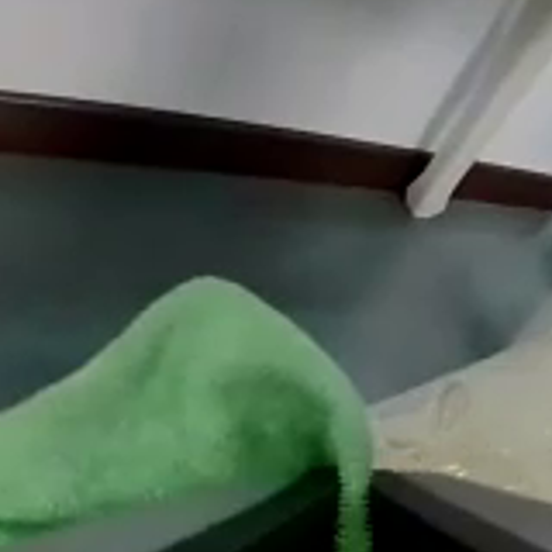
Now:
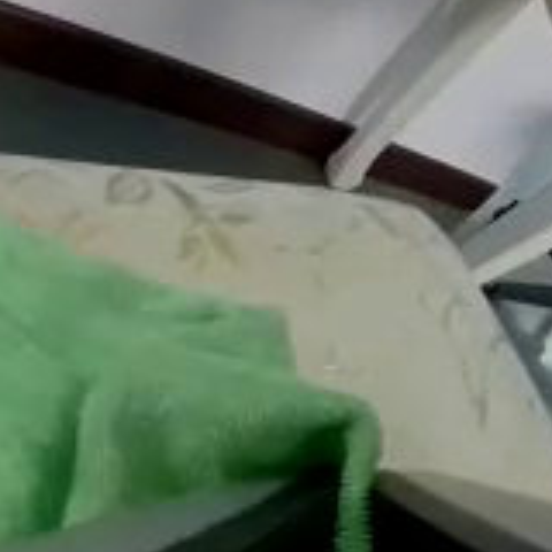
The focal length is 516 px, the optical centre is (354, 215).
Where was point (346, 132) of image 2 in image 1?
[423, 160]
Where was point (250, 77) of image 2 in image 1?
[318, 124]
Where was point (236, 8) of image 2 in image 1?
[294, 59]
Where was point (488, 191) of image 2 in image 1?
out of view
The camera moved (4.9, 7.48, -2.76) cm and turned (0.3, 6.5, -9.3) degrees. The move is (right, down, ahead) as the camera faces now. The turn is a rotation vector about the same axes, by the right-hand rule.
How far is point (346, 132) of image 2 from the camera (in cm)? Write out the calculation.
In image 1: (423, 160)
Lens distortion: small
With the camera's turn undone = (423, 160) rotated by (-0.3, -6.5, 9.3) degrees = (372, 170)
Disparity in y = 170 - 132 = 38 px
Pixels from centre = 170 - 215 = -45 px
Depth = (focal length * move down - pixels from centre * move ahead) / disparity = (516 * 7.48 - (-45) * (-2.76)) / 38 = (3859.68 - 124.2) / 38 = 3735.48 / 38 = 98.3 cm
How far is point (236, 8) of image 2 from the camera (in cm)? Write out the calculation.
In image 1: (294, 59)
Lens distortion: too large to triangulate
Depth by eye: about 75.4 cm
